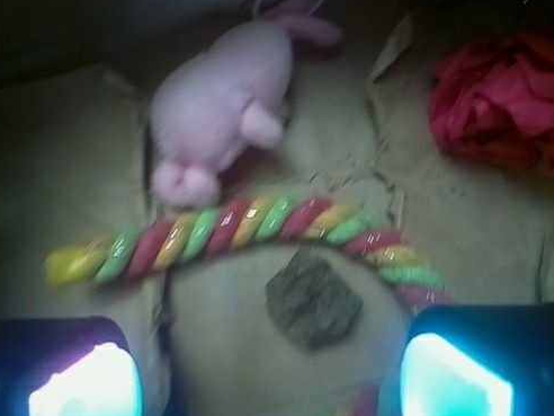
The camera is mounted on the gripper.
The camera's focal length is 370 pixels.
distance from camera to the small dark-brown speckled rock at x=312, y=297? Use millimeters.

Approx. 135 mm.

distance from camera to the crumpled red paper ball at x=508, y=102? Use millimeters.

Approx. 121 mm.

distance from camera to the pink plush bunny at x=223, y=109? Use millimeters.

Approx. 128 mm.

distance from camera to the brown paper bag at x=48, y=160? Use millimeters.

Approx. 150 mm.

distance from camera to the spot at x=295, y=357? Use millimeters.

Approx. 151 mm.

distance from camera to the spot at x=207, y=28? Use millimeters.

Approx. 161 mm.

